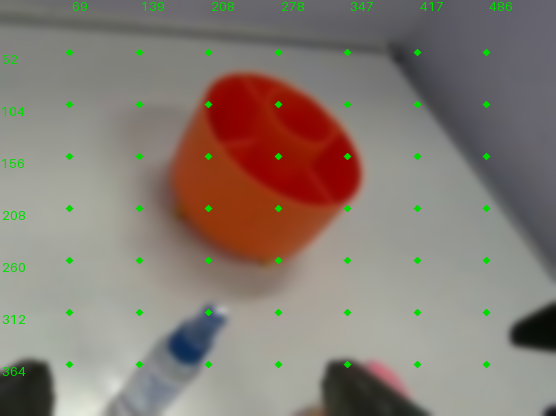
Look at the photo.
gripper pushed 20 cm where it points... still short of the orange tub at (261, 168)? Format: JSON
{"value": true}

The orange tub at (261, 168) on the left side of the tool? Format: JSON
{"value": false}

